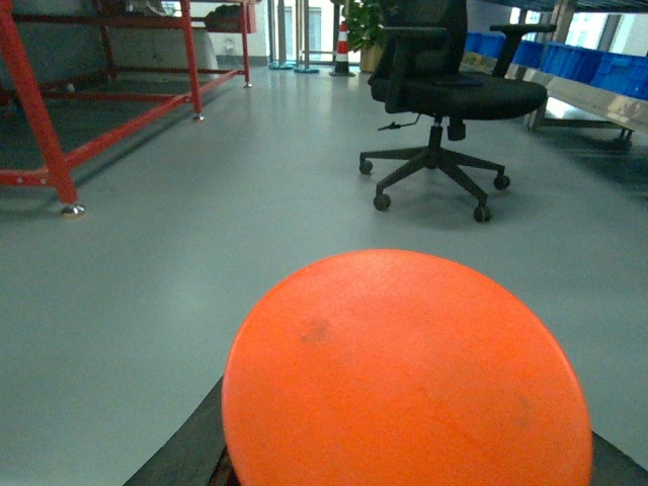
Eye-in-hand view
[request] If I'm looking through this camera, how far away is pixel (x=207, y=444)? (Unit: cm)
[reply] 6.9
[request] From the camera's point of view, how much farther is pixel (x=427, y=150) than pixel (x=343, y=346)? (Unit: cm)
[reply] 157.4
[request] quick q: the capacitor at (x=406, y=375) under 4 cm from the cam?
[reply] No.
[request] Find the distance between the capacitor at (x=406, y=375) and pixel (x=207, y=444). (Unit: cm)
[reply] 3.6
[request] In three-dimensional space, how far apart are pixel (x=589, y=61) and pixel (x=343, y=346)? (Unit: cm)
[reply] 239.3
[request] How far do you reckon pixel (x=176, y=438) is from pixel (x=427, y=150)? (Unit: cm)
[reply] 168.1
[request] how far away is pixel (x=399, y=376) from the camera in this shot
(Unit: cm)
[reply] 6.3
